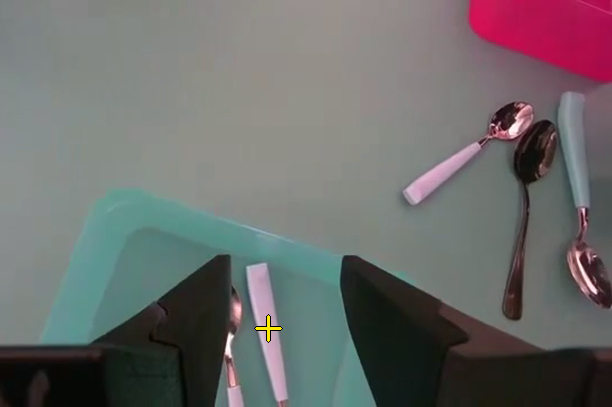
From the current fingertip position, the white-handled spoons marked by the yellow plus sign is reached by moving 0.001 meters left, 0.104 meters down and 0.106 meters forward.
